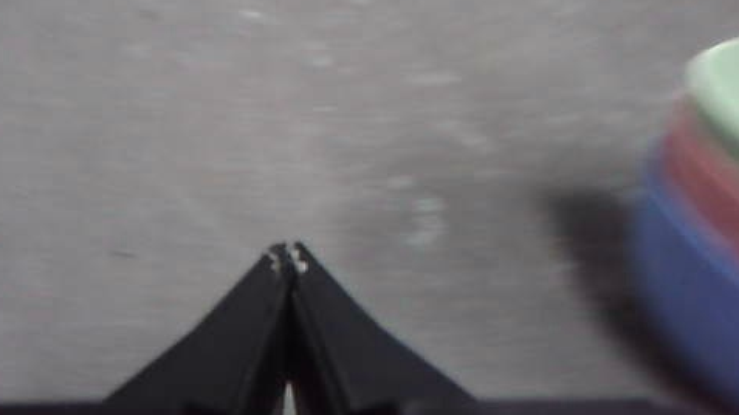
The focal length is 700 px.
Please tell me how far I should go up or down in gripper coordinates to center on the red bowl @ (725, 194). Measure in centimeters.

For the arm to point straight at the red bowl @ (725, 194), its up/down shift in the gripper frame is 3.3 centimeters down.

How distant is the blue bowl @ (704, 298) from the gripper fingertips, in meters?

That's about 0.196 meters.

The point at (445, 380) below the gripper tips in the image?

Yes.

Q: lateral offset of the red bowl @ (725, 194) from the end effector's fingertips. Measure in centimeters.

Should be 14.6 centimeters to the right.

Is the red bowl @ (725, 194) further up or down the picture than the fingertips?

In the picture, the red bowl @ (725, 194) appears further up.

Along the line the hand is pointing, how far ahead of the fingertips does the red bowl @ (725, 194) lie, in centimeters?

About 9.8 centimeters.

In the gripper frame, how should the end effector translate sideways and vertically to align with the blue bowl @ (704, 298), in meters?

It's 0.150 meters to the right and 0.076 meters down in the gripper's frame.

